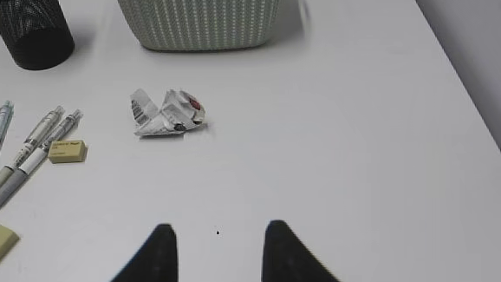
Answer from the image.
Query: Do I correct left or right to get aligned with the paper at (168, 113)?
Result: My answer: left.
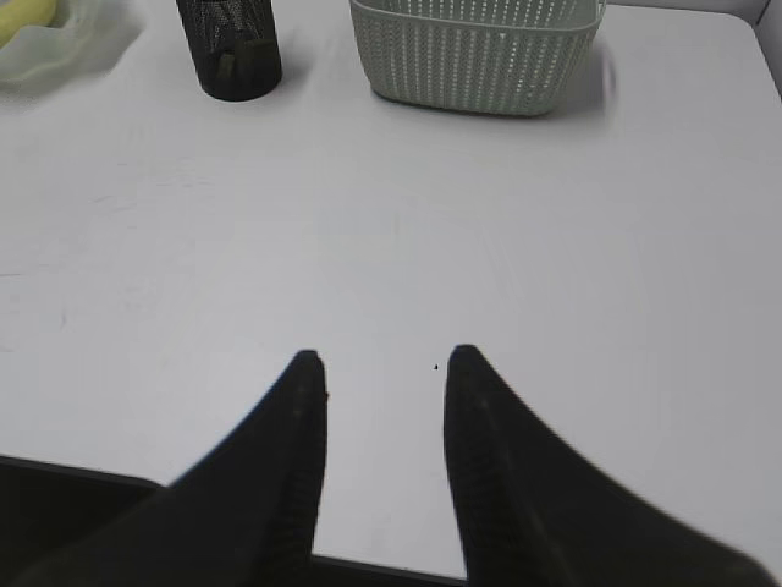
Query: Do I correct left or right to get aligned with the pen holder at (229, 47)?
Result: My answer: left.
